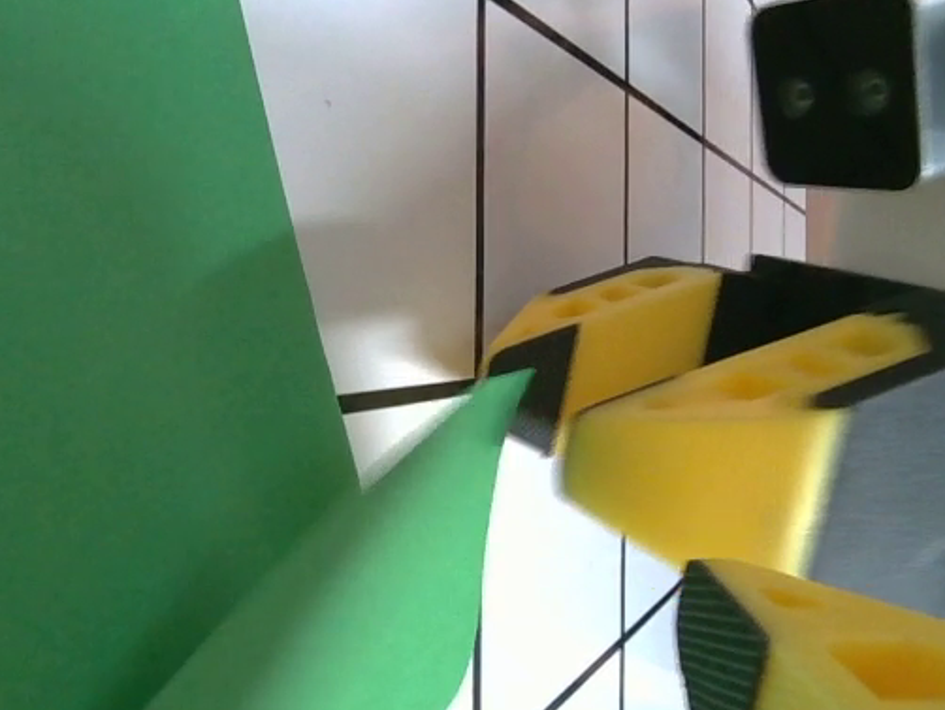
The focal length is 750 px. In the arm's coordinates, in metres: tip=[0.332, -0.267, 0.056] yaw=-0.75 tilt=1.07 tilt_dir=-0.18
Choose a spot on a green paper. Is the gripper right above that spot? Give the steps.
Green paper: pixel (95, 430)
Spot straight below the gripper: (208, 538)
Gap right in the image ~ -0.021 m
Gap up in the image ~ 0.019 m
Image right, in the arm's axes = (cos(yaw), sin(yaw)) = (cos(-0.75), sin(-0.75)) = (0.732, -0.682)
Image up, in the arm's axes = (-sin(yaw), cos(yaw)) = (0.682, 0.732)
Move = gap right * image right + gap up * image up = -0.021 * (0.732, -0.682) + 0.019 * (0.682, 0.732) = (-0.002, 0.028) m
Goal = tip + move = (0.332, -0.267) + (-0.002, 0.028) = (0.330, -0.239) m
Distance to move = sqrt((-0.002)**2 + 0.028**2) = 0.028 m
Lined up (within 0.02 m)? 0.028 >= 0.02, so no
